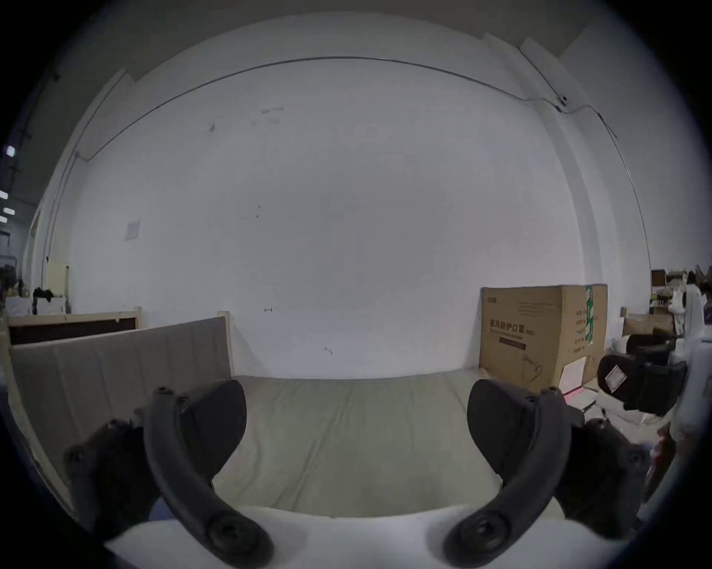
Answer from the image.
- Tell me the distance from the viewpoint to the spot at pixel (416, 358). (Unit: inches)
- 44.1 inches
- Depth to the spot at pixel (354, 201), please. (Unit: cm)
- 114.4 centimeters
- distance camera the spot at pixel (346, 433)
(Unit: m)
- 0.589 meters
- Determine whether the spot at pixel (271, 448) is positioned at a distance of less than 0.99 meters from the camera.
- yes
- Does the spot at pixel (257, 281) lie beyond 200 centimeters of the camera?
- no
